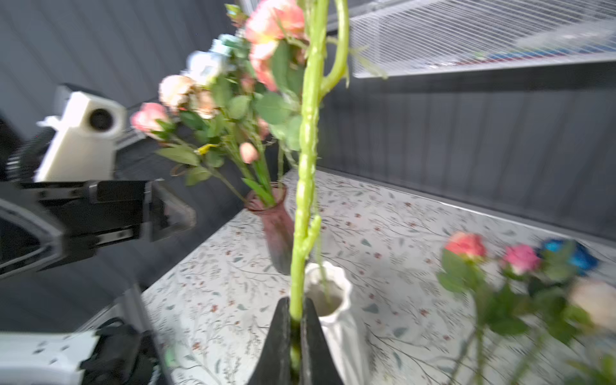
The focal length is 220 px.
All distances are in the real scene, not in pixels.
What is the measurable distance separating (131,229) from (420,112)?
642mm

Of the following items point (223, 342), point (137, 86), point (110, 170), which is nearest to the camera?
point (110, 170)

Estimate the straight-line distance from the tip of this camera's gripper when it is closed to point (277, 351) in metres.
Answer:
0.03

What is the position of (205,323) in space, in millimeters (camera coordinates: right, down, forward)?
(-217, 305, 517)

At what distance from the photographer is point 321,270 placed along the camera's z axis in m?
0.27

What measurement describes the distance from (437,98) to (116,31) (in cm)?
78.9

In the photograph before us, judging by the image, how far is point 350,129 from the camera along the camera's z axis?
743 mm

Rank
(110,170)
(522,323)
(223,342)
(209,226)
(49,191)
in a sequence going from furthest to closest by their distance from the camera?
(209,226) > (223,342) > (522,323) > (110,170) > (49,191)

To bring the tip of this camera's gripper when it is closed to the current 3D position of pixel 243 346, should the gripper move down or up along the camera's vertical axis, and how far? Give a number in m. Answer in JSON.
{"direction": "down", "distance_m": 0.264}

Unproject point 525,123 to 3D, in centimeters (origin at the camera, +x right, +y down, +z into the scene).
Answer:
(46.4, -12.1, 43.6)

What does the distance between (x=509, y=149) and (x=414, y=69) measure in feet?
0.94

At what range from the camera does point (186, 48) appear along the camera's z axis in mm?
630

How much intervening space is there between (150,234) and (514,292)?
0.61m

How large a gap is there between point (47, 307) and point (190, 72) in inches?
26.87

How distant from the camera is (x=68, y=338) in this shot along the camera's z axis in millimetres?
359

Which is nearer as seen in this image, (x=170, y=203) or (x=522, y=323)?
(x=170, y=203)

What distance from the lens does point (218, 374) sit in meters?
0.43

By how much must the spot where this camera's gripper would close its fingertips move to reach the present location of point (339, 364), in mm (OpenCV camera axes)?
(55, 157, 174)

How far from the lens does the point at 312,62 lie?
0.235 feet

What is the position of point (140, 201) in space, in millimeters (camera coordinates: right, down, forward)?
(-179, 15, 248)

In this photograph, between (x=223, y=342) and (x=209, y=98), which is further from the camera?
(x=223, y=342)

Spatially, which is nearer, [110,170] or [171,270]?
[110,170]

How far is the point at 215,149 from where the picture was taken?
46.1 cm

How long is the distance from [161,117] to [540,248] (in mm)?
750

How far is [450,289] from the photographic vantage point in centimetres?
42.2

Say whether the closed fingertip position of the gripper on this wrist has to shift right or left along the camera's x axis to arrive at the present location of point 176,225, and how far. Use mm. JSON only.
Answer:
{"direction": "left", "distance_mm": 127}

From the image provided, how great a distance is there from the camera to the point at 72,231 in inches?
7.66
